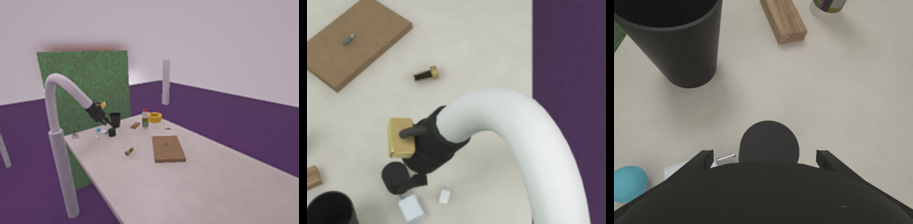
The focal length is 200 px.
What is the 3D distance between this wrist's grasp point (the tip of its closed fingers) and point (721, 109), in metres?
0.101

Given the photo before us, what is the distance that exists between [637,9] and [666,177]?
5.88 inches

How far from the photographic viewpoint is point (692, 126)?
0.207 meters

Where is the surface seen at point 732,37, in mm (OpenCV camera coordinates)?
(-41, -98, 260)

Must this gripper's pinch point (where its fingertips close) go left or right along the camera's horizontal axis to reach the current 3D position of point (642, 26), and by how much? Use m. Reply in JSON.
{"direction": "left", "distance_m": 0.080}

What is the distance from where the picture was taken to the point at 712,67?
21.0 cm

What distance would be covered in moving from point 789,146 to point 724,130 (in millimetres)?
77

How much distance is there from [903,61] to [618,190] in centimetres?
36.9

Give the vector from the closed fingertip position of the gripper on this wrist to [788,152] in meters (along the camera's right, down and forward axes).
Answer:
(0.020, 0.004, 0.030)

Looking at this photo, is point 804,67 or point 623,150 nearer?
point 623,150

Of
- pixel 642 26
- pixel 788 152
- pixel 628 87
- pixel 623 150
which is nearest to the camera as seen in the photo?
pixel 642 26

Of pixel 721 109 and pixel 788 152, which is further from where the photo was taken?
pixel 721 109

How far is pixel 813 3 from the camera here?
28.7 cm

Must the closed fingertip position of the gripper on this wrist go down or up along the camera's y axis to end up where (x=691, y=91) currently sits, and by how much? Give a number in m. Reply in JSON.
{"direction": "up", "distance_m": 0.054}

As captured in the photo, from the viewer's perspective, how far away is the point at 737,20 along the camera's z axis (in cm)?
27.3

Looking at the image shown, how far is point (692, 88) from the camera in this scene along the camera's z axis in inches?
8.80

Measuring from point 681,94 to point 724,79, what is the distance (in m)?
0.050

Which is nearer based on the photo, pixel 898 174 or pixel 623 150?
pixel 623 150

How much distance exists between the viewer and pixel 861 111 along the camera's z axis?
243mm

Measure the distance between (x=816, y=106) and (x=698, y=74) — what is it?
0.456 feet

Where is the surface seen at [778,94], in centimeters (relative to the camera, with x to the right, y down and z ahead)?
(1.8, -2.1, 23.6)

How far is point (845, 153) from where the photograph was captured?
219 millimetres

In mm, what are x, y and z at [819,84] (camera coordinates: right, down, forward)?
(71, -35, 250)

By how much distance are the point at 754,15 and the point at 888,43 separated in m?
0.205

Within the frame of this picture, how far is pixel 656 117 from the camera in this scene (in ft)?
0.673

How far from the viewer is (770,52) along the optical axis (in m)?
0.259

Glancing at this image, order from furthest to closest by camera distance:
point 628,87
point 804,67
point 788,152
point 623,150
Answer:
1. point 804,67
2. point 628,87
3. point 623,150
4. point 788,152
